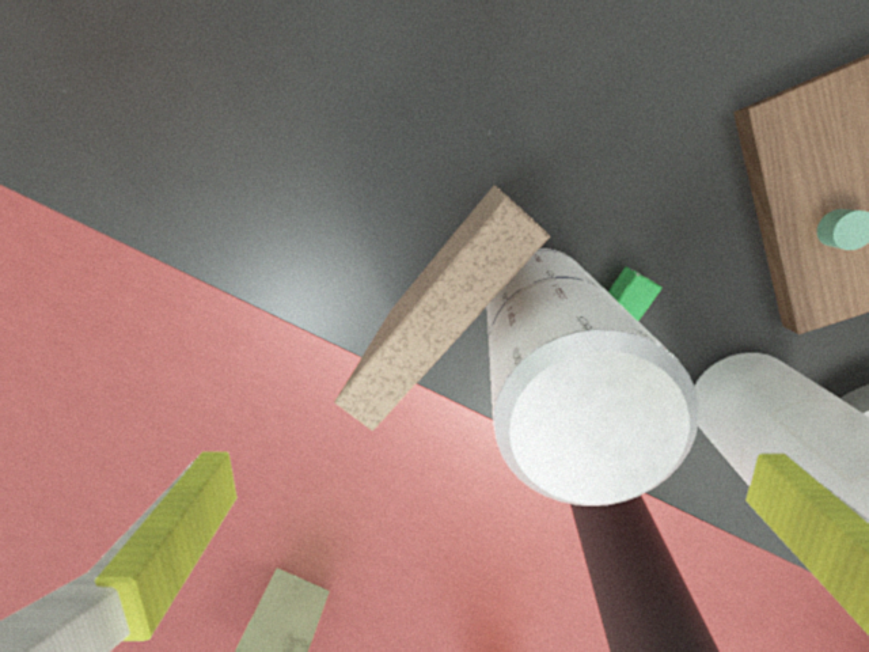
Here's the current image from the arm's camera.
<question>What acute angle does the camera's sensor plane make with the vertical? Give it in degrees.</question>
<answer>71</answer>
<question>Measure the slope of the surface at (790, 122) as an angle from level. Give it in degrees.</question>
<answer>0</answer>
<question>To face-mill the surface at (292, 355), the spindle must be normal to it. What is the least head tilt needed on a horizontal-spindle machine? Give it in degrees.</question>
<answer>90</answer>
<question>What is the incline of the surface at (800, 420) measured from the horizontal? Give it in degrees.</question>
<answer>90</answer>
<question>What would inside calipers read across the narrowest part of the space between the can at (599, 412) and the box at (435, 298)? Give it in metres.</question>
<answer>0.012</answer>
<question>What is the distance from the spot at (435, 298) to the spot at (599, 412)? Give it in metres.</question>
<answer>0.056</answer>
